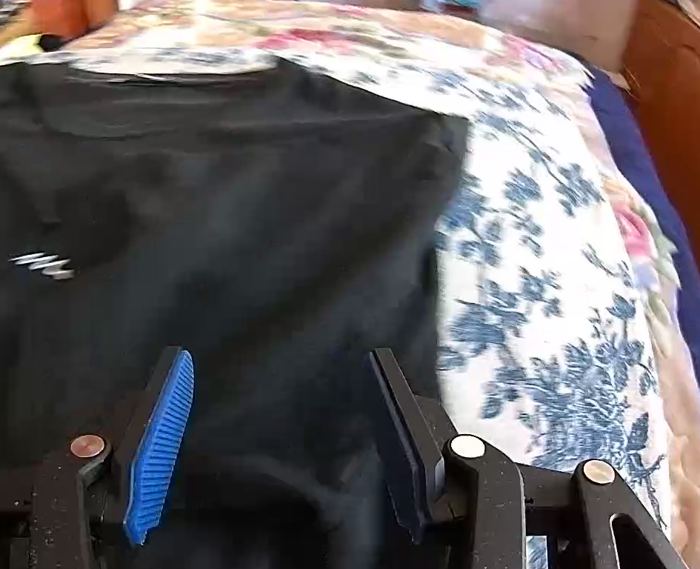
How do the surface at (523, 290) and the surface at (89, 511) compare, which is closer to the camera? -> the surface at (89, 511)
What's the distance from my viewpoint to the surface at (673, 301)? Give it in centimetres. -> about 56 cm
Can you tell me whether the surface at (161, 310) or the surface at (85, 108) is closer to the camera? -> the surface at (161, 310)
